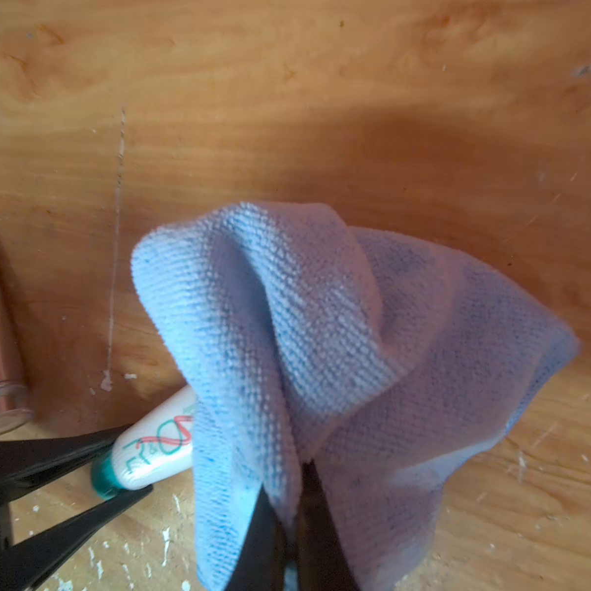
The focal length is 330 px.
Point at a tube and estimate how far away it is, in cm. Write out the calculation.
Position in the image: (152, 452)
Opposite edges: (133, 425), (171, 475)
Apparent span = sqrt((171 - 133)^2 + (475 - 425)^2) = 63 px
Real span: about 3.2 cm
Distance from the camera = focal length * real span / apparent span = 330 * 3.2 / 63 = 16.8 cm
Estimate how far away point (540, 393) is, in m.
0.139
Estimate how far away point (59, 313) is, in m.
0.241
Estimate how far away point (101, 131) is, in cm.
23.5
